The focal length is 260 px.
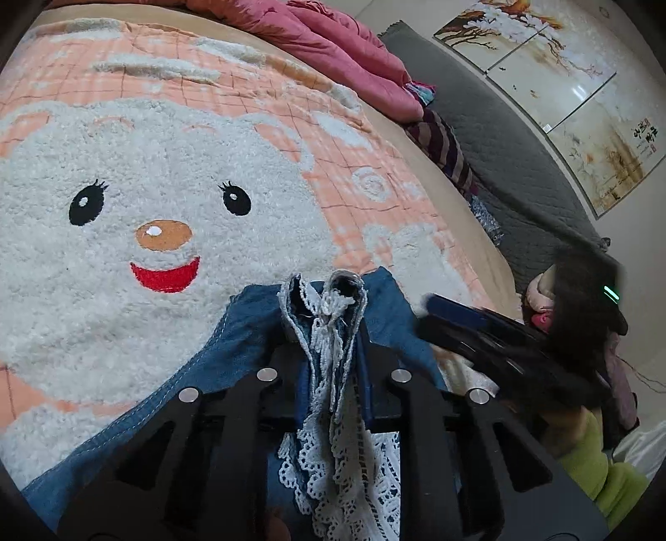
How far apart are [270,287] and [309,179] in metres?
0.160

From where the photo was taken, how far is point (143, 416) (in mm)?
72

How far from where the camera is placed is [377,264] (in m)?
0.261

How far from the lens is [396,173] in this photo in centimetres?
47.5

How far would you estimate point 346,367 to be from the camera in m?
0.100

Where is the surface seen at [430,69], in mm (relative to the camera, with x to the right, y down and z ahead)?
(664, -1336, 1279)

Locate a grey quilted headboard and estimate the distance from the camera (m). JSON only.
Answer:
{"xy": [500, 137], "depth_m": 1.099}

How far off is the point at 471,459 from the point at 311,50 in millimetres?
943

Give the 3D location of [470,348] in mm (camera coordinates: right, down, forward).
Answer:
(79, 48, 127)

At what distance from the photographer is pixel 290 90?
1.148 feet

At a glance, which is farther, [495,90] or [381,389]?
[495,90]

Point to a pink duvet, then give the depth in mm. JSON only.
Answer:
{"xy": [333, 46], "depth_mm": 650}

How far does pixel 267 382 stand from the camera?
0.073 meters

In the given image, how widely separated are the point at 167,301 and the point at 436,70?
1.927 metres

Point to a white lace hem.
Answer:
[333,466]

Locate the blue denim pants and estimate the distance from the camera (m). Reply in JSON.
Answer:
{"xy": [233, 346], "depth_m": 0.110}

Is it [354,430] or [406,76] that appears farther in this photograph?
[406,76]

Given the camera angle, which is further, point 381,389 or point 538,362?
point 538,362

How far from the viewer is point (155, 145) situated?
0.493ft

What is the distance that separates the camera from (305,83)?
0.423 metres

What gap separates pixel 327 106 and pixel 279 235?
35.2cm
